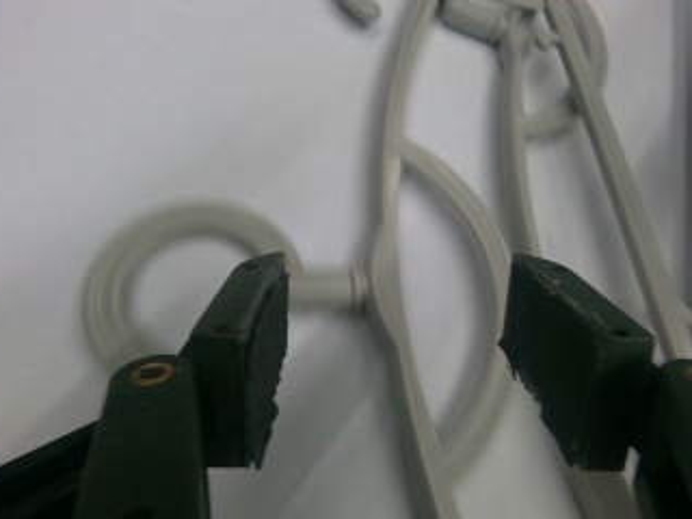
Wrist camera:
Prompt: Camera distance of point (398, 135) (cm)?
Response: I'd estimate 19.1 centimeters.

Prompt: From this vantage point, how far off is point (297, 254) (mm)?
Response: Roughly 165 millimeters from the viewpoint.

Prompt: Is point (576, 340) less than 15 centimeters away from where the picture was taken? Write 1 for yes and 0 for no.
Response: 1

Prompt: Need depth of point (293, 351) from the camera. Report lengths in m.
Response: 0.151 meters or so.

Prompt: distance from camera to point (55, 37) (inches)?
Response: Roughly 7.4 inches from the viewpoint.

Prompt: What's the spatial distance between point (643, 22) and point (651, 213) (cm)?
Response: I get 12.7 centimeters.

